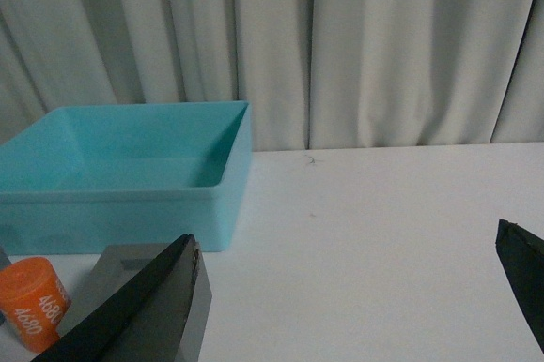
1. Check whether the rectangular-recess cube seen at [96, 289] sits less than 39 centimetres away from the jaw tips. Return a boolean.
true
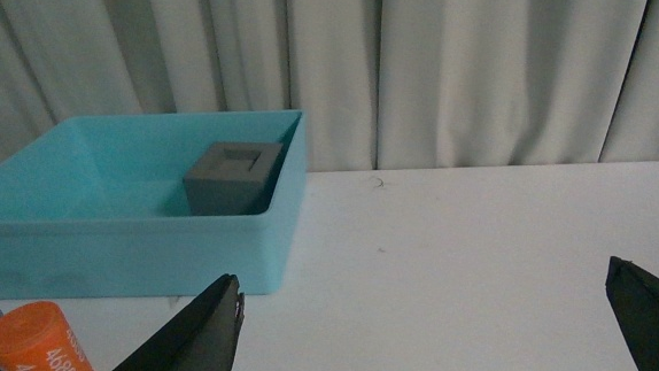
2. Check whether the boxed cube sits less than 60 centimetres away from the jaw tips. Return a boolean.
true
